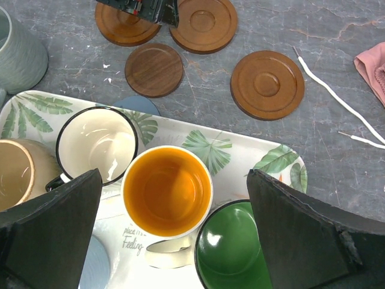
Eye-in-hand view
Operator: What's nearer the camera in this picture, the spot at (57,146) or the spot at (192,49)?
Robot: the spot at (57,146)
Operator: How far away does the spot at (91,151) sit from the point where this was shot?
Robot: 31.2 centimeters
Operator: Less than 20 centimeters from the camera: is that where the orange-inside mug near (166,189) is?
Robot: no
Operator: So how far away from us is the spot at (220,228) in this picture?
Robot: 34.5 centimeters
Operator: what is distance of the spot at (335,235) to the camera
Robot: 7.1 centimeters
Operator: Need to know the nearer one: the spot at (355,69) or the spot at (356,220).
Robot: the spot at (356,220)
